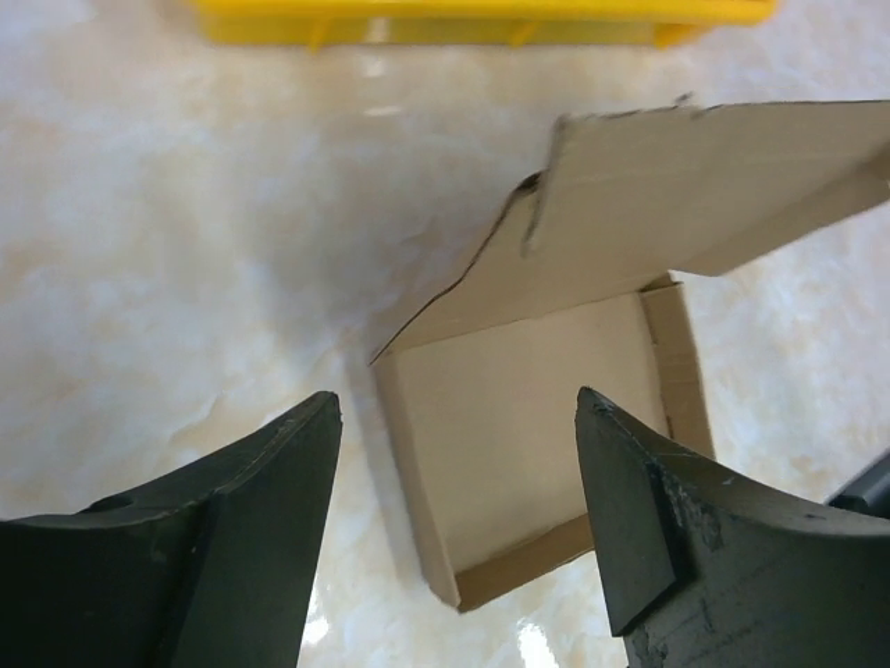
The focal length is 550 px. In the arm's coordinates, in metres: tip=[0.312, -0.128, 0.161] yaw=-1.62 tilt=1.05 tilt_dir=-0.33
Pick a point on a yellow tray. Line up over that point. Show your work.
Yellow tray: pixel (313, 24)
Where the gripper would land: (338, 401)
Offset right in the image ~ -0.027 m
Offset up in the image ~ 0.174 m
Image right, in the arm's axes = (cos(yaw), sin(yaw)) = (cos(-1.62), sin(-1.62)) = (-0.049, -0.999)
Image up, in the arm's axes = (-sin(yaw), cos(yaw)) = (0.999, -0.049)
Move = offset right * image right + offset up * image up = -0.027 * (-0.049, -0.999) + 0.174 * (0.999, -0.049) = (0.175, 0.018) m
New position = tip + move = (0.312, -0.128) + (0.175, 0.018) = (0.487, -0.110) m
Distance to move = sqrt(0.175**2 + 0.018**2) = 0.176 m
Lined up already (within 0.02 m)? 0.176 >= 0.02, so no
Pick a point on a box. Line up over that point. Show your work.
Box: pixel (483, 518)
Where the gripper would land: (338, 401)
Offset right in the image ~ 0.086 m
Offset up in the image ~ -0.068 m
Image right, in the arm's axes = (cos(yaw), sin(yaw)) = (cos(-1.62), sin(-1.62)) = (-0.049, -0.999)
Image up, in the arm's axes = (-sin(yaw), cos(yaw)) = (0.999, -0.049)
Move = offset right * image right + offset up * image up = 0.086 * (-0.049, -0.999) + (-0.068) * (0.999, -0.049) = (-0.072, -0.083) m
New position = tip + move = (0.312, -0.128) + (-0.072, -0.083) = (0.240, -0.211) m
Distance to move = sqrt((-0.072)**2 + (-0.083)**2) = 0.110 m
Lined up already (within 0.02 m)? 0.110 >= 0.02, so no
